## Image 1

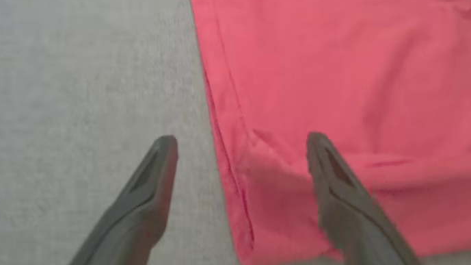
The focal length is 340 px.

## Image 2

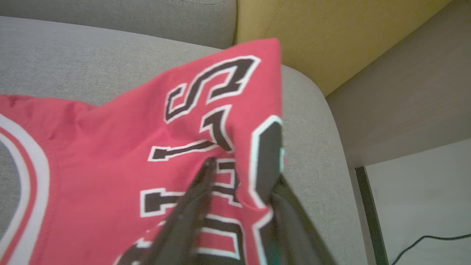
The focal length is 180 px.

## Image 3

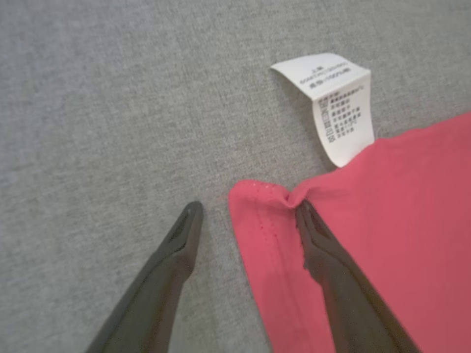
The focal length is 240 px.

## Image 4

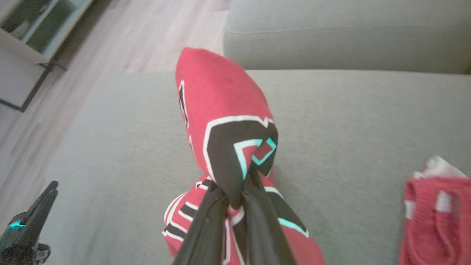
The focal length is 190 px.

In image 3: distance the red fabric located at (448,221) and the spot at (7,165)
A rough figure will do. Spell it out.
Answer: Twenty centimetres.
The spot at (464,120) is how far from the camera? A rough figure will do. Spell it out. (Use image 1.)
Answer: Twenty-three centimetres.
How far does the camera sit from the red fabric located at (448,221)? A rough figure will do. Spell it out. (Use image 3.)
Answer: Twelve centimetres.
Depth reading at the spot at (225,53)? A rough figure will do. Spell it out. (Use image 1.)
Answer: Twenty-two centimetres.
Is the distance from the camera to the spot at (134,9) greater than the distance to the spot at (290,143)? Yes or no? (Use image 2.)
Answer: Yes.
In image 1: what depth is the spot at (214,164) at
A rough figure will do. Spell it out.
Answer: Eighteen centimetres.
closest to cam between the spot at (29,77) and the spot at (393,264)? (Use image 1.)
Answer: The spot at (393,264).
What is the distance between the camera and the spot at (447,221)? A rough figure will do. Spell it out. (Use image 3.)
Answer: Twelve centimetres.
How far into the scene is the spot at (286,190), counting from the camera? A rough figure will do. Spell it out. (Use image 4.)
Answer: Twenty-five centimetres.
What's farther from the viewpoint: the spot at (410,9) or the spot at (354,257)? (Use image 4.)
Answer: The spot at (410,9).
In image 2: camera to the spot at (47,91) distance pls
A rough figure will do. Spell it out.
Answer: Seventeen centimetres.
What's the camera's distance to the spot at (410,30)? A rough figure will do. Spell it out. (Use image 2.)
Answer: Thirty-two centimetres.
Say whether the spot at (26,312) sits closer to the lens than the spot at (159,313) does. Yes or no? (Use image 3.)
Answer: No.
